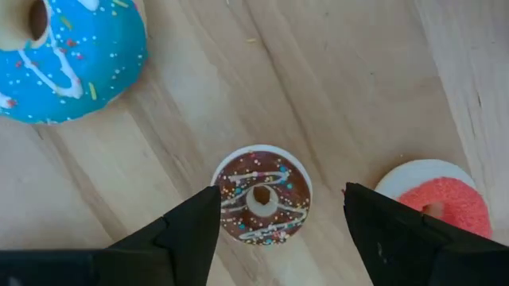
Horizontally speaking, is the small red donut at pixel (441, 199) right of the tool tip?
Yes
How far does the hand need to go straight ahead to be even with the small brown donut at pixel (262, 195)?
About 0.4 in
